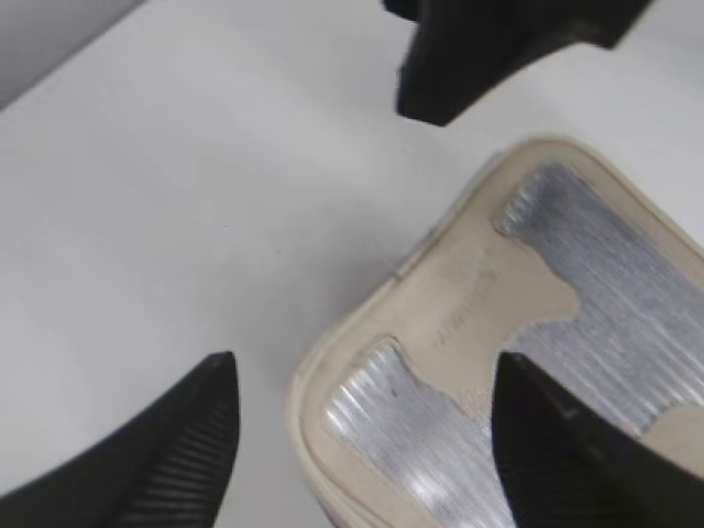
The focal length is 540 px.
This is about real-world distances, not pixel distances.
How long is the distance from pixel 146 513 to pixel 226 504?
29.2cm

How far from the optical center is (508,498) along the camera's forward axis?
109mm

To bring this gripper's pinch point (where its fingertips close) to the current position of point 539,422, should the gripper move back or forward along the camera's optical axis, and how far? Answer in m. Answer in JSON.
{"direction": "back", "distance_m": 0.027}

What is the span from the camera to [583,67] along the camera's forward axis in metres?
0.424

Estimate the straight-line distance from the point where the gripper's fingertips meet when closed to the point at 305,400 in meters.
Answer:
0.102

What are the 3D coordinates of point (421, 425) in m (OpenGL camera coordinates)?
(0.027, -0.070, -0.214)

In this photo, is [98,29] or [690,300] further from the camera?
[98,29]

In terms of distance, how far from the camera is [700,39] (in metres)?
0.429

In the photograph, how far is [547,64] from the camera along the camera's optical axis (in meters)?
0.425

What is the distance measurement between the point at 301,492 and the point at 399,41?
0.337 meters

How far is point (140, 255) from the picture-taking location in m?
0.384

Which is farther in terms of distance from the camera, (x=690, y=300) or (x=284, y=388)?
(x=284, y=388)

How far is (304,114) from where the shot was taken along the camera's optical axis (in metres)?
0.416

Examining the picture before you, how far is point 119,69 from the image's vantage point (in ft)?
1.413

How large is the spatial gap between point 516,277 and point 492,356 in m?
0.035

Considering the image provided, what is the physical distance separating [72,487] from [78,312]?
13.31 inches

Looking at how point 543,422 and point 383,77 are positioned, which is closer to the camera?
point 543,422

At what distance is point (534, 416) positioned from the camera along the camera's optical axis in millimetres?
95

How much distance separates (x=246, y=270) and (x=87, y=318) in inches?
4.37

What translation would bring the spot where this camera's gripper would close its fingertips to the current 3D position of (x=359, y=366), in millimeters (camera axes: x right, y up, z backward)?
(1, -17, -100)

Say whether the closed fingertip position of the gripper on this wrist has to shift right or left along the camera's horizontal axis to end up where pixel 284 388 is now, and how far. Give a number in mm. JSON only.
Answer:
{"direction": "left", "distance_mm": 47}

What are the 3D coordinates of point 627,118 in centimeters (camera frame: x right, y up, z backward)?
(20.7, 9.6, -41.0)

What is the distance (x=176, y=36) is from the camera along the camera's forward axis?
1.440 feet

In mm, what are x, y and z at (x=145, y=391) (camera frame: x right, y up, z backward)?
(-134, -95, -355)

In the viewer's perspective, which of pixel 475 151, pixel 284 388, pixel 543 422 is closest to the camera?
pixel 543 422

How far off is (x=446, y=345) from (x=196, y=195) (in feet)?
0.804

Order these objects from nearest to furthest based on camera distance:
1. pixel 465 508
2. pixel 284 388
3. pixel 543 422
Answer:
pixel 543 422 < pixel 465 508 < pixel 284 388
